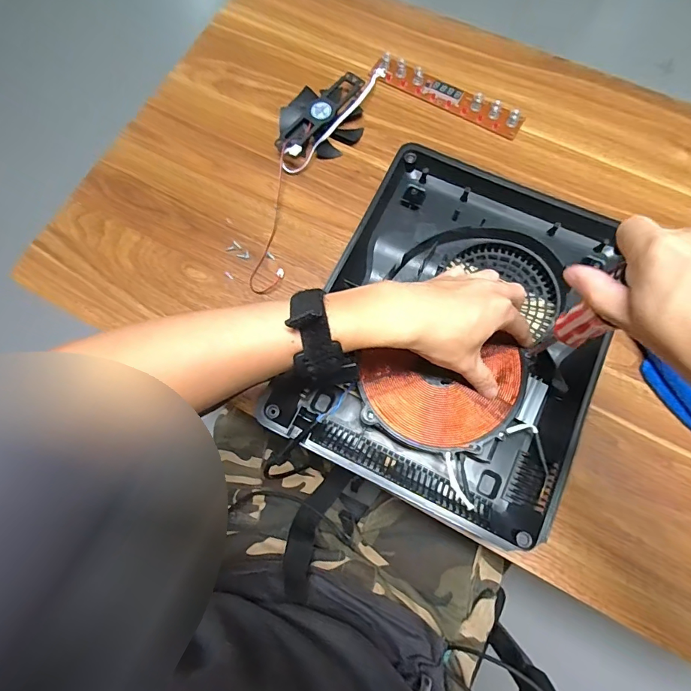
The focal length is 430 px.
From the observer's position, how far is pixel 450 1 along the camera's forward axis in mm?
1952

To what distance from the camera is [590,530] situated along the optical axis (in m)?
0.412

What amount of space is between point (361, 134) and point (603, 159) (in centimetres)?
30.0

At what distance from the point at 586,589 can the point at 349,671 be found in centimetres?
22.6

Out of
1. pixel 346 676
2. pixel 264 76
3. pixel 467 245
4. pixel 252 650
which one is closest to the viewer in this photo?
pixel 252 650

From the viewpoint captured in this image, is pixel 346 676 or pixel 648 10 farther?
pixel 648 10

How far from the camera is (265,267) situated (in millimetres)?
499

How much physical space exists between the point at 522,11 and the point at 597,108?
1.936 meters

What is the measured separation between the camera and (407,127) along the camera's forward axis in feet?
1.816

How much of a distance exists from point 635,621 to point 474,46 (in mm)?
704

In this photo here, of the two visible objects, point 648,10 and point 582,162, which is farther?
point 648,10

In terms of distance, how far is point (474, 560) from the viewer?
56.4 centimetres

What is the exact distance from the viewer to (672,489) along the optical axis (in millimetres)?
421

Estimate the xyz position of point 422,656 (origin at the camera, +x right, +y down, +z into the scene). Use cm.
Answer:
(9.0, 36.4, 50.6)

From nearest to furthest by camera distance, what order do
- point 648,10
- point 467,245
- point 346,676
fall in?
point 346,676
point 467,245
point 648,10

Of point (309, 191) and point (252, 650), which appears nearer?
point (252, 650)

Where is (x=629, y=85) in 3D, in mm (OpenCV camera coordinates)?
(375, -343, 572)

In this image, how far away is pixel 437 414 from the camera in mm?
399

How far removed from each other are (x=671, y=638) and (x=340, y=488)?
0.382 meters

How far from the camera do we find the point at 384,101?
21.98 inches

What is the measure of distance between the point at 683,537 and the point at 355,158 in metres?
0.534

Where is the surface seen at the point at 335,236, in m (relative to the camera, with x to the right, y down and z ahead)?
(-0.012, -0.129, 0.510)

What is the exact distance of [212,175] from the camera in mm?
541
